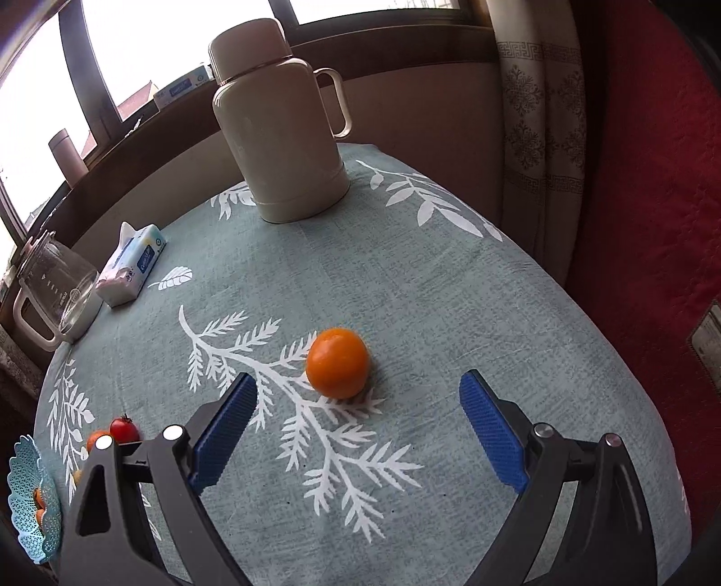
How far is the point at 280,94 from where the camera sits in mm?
211

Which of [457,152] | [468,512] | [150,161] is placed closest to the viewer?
[468,512]

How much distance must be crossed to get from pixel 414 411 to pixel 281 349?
105 millimetres

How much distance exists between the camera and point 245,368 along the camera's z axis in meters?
0.19

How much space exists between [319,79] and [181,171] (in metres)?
0.35

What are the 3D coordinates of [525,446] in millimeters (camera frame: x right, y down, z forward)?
(50, 45, 63)

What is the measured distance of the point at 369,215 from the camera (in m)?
0.27

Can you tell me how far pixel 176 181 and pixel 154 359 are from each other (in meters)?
0.45

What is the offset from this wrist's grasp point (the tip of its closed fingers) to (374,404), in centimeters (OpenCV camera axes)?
(0.8, 2.6, 2.6)

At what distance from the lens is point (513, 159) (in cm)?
65.9

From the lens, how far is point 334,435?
147 millimetres

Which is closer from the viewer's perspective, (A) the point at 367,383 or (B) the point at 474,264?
(A) the point at 367,383

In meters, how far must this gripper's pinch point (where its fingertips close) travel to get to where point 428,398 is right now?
0.05

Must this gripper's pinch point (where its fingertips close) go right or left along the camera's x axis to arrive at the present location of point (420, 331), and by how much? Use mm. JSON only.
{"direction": "right", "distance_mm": 40}

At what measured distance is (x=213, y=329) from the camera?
0.736 feet

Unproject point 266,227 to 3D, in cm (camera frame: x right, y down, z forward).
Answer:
(-11.0, -8.3, 31.3)

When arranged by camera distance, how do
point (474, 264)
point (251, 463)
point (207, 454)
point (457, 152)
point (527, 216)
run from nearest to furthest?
1. point (207, 454)
2. point (251, 463)
3. point (474, 264)
4. point (457, 152)
5. point (527, 216)

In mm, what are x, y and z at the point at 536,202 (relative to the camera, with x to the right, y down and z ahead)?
(534, -284, 671)

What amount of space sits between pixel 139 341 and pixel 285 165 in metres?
0.26

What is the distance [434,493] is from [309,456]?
74mm

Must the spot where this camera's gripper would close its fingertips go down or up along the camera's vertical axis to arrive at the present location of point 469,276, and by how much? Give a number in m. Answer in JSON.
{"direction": "up", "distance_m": 0.052}

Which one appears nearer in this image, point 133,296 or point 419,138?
point 133,296

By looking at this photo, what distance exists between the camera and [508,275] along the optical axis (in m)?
0.18

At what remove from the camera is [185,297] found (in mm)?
263

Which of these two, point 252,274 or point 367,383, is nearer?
point 367,383

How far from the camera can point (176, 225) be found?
41.1 centimetres

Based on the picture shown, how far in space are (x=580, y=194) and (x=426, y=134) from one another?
0.49 m
